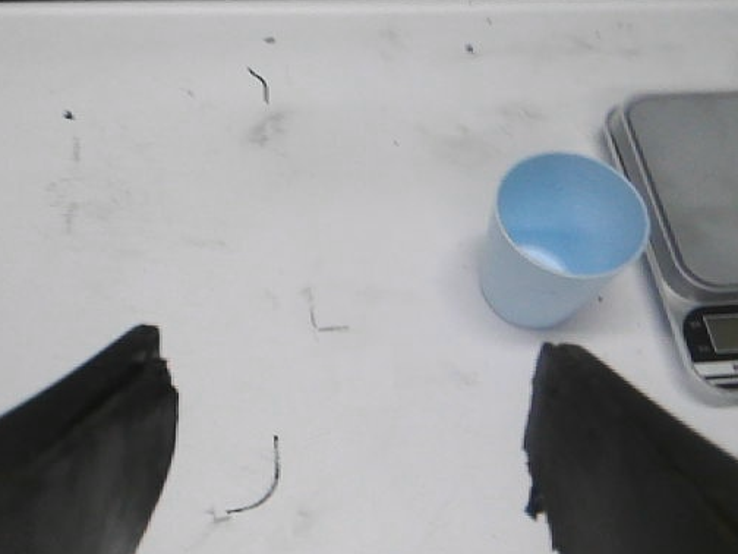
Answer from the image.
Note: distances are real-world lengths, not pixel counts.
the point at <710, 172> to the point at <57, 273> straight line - 383 mm
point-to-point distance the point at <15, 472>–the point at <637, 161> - 417 mm
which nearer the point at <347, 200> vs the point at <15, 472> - The point at <15, 472>
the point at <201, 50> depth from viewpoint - 498 mm
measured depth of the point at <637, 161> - 431 mm
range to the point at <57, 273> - 406 mm
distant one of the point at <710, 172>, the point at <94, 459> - The point at <710, 172>
